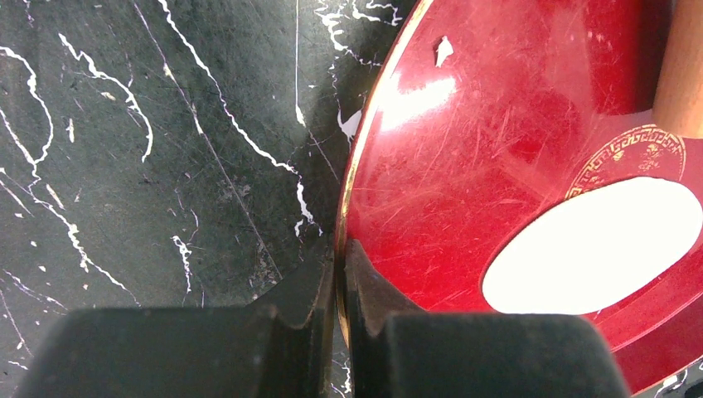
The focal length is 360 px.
[request] Are my finger tips less than 0.063 m off from the wooden roller at pixel (677, 111)?
[reply] No
[request] How far are the fingers' ends from the red plate at pixel (499, 132) in meters?
[reply] 0.078
[request] How should I move, left or right, to get my gripper in line with the tiny white scrap at pixel (445, 50)?
[reply] right
